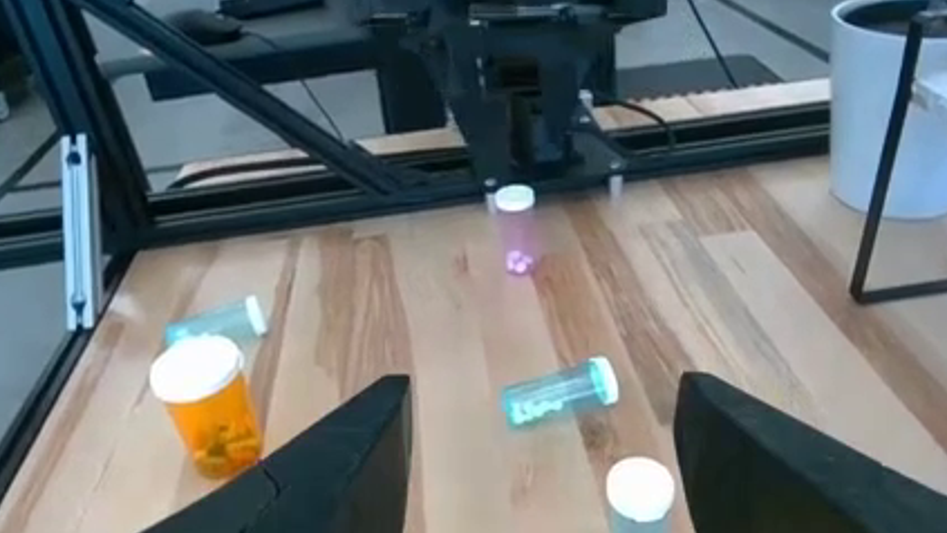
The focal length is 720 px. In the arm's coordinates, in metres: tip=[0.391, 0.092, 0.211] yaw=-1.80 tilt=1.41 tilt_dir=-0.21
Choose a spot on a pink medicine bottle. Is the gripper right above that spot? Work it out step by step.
Pink medicine bottle: pixel (518, 227)
Where the gripper would land: below the image
Error right in the image ≈ -0.003 m
Error up in the image ≈ 0.380 m
Image right, in the arm's axes = (cos(yaw), sin(yaw)) = (cos(-1.80), sin(-1.80)) = (-0.227, -0.974)
Image up, in the arm's axes = (-sin(yaw), cos(yaw)) = (0.974, -0.227)
Move = error right * image right + error up * image up = -0.003 * (-0.227, -0.974) + 0.380 * (0.974, -0.227) = (0.371, -0.083) m
Target = tip + move = (0.391, 0.092) + (0.371, -0.083) = (0.762, 0.009) m
Length of the move = sqrt(0.371^2 + (-0.083)^2) = 0.380 m
Lined up (within 0.02 m)? 0.380 >= 0.02, so no
